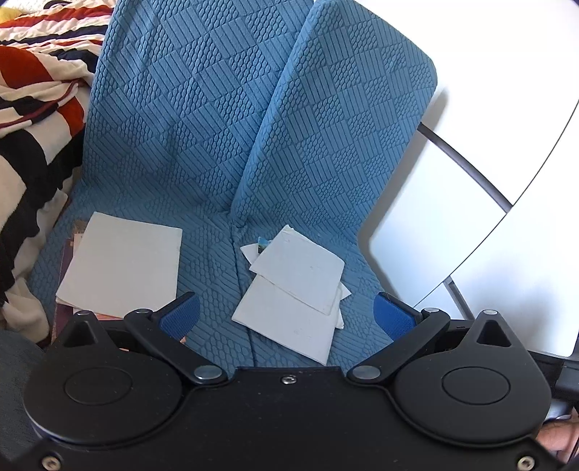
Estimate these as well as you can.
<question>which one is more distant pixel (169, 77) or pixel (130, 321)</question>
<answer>Pixel (169, 77)</answer>
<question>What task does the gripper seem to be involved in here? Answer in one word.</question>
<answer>Tidying</answer>
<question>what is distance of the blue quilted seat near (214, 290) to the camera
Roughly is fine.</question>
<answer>43 centimeters</answer>
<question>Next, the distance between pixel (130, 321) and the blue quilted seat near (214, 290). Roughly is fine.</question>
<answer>36 centimeters</answer>
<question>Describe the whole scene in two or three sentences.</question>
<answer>The view looks down past a dark gripper onto blue textured upholstery, where stacks of pale, flat rectangular items are lying. A striped fabric in black, white and orange-red is bunched up on the left. On the right are smooth white panels with dark gaps between them.</answer>
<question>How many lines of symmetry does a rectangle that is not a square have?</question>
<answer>It has two lines of symmetry.</answer>
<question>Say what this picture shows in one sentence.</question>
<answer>A black gripper with two blue-tipped fingers is held over a blue textured fabric surface with pale, flat paper-like items lying on it.</answer>
